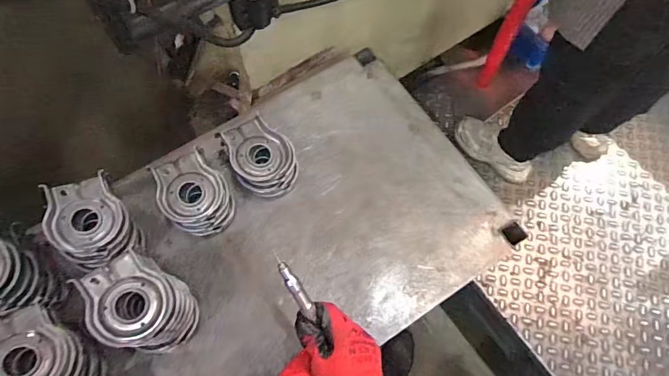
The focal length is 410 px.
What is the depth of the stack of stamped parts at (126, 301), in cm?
61.4
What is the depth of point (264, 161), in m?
0.715
